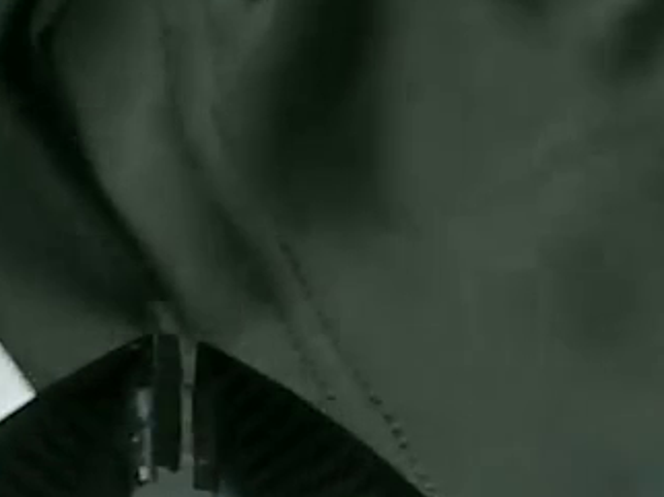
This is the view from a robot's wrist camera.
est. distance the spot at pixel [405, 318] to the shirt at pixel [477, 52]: 44 mm.
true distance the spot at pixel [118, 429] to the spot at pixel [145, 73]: 47 mm.
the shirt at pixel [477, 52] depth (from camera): 134 mm.
